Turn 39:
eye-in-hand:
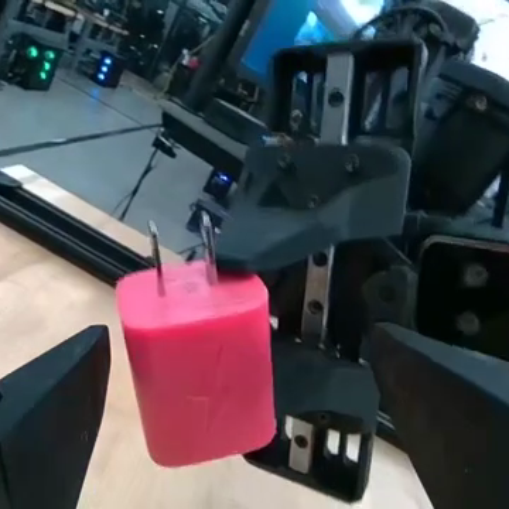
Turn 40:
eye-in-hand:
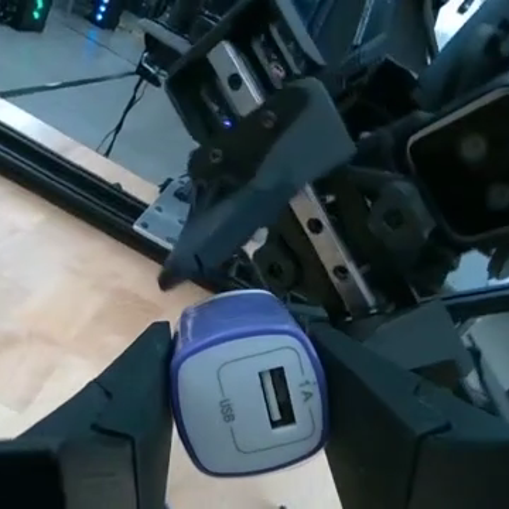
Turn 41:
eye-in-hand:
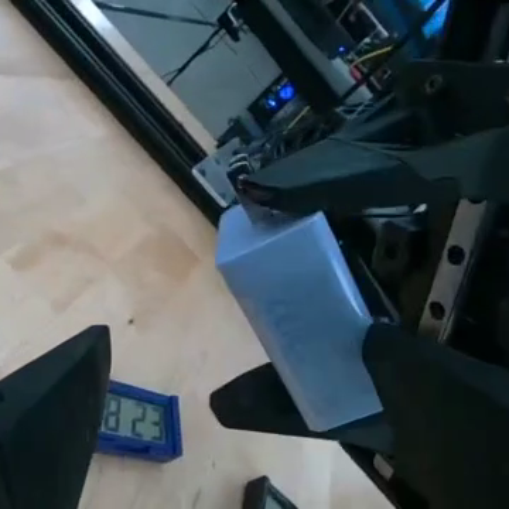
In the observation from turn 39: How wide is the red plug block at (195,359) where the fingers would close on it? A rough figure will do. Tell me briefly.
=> Probably around 33 mm.
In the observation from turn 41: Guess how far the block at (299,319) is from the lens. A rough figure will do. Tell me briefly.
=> 111 mm, roughly.
